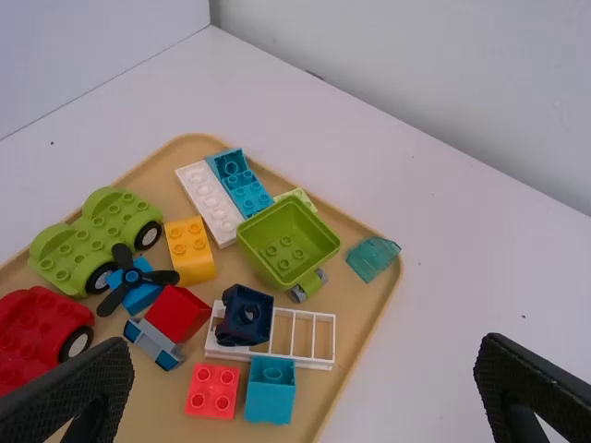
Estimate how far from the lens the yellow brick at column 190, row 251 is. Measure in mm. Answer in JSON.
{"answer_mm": 295}
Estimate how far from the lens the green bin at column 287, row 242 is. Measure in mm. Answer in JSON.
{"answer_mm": 313}
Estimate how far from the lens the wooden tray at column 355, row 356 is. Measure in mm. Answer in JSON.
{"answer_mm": 288}
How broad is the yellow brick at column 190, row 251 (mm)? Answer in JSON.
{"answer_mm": 33}
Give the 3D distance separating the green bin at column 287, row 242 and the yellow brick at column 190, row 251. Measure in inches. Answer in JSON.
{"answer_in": 3.2}
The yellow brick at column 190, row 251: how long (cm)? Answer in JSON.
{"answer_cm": 5.7}
